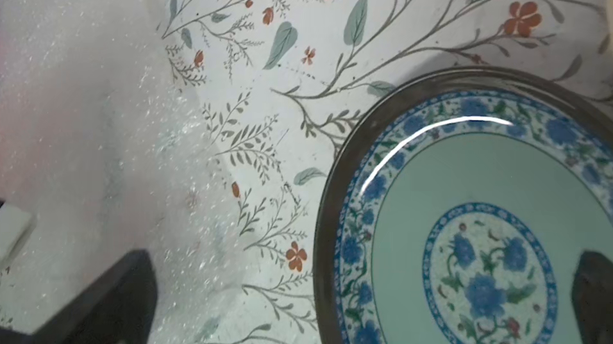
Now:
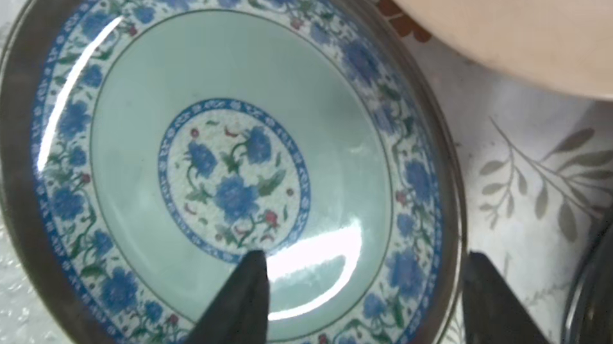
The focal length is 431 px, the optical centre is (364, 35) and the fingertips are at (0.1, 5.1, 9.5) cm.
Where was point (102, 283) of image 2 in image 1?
[356, 328]
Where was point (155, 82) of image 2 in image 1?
[442, 177]
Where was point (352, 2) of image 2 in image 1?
out of view
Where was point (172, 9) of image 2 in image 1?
[470, 127]
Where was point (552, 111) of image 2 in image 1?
out of view
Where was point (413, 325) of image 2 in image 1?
out of view
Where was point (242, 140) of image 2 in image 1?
[501, 246]
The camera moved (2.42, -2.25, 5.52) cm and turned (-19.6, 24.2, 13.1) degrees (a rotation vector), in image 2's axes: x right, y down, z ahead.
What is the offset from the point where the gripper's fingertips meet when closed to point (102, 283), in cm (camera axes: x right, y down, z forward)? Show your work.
Match in image 1: (356, 328)
Lens distortion: small
Corrected for the turn = (356, 328) rotated by (19.6, -24.2, -13.1) degrees = (225, 173)
Disparity in x = 225 - 102 = 123 px
Pixels from centre = 225 - 364 = -139 px
Depth = (focal length * move right - pixels from centre * move ahead) / disparity = (431 * 2.42 - (-139) * 5.52) / 123 = (1043.02 - (-767.28)) / 123 = 1810.3 / 123 = 14.7 cm
Right of the camera ~ -9.0 cm
Down from the camera ~ 7.9 cm
From the fingertips = (right, down, depth) - fingertips = (-9.0, 7.9, 14.7) - (0.1, 5.1, 9.5) = (-9.1, 2.8, 5.2) cm
Between the fingers? no
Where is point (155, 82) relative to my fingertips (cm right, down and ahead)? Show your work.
Match in image 1: (442, 177)
Lens distortion: small
Corrected for the turn = (442, 177) rotated by (19.6, -24.2, -13.1) degrees = (270, 25)
Disparity in x = 270 - 155 = 115 px
Pixels from centre = 270 - 364 = -94 px
Depth = (focal length * move right - pixels from centre * move ahead) / disparity = (431 * 2.42 - (-94) * 5.52) / 115 = (1043.02 - (-518.88)) / 115 = 1561.9 / 115 = 13.6 cm
Right of the camera = (x - centre x) * depth / focal length = (155 - 364) * 13.6 / 431 = -6.6 cm
Down from the camera = (y - centre y) * depth / focal length = (82 - 35) * 13.6 / 431 = 1.5 cm
From the fingertips = (right, down, depth) - fingertips = (-6.6, 1.5, 13.6) - (0.1, 5.1, 9.5) = (-6.7, -3.6, 4.1) cm
Between the fingers? no
